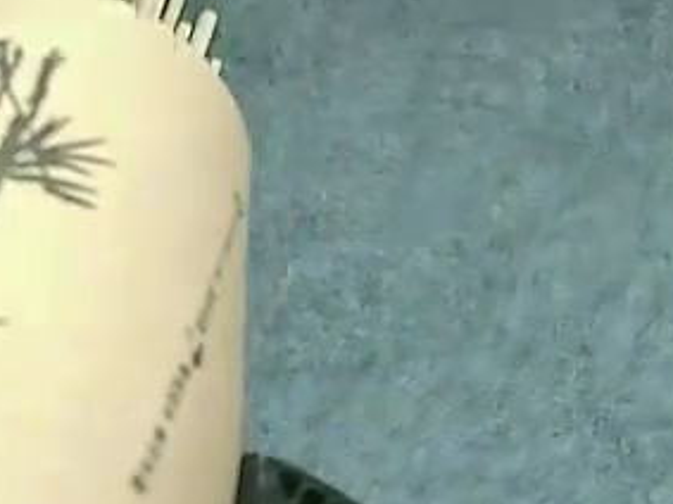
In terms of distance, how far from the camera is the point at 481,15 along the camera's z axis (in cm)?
36.7

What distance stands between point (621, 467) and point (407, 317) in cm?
8.4

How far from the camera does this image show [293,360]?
331mm

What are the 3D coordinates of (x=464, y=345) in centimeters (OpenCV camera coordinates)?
(4.1, 3.0, 34.2)

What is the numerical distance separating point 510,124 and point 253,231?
0.310 ft

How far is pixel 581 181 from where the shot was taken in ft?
1.185

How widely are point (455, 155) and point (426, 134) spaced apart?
0.012 meters

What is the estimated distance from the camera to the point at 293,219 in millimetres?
340

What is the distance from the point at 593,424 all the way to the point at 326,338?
0.299 ft

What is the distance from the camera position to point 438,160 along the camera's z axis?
354 millimetres

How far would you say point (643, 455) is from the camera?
0.347 m

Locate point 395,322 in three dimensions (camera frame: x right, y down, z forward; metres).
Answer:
(0.019, 0.022, 0.340)

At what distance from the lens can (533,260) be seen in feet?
1.157

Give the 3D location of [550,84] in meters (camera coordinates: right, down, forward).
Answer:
(0.072, -0.057, 0.366)

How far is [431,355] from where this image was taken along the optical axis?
1.114ft

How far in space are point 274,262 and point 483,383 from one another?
0.077m

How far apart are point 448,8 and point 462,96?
31 millimetres

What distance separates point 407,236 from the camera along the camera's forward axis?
0.346 meters
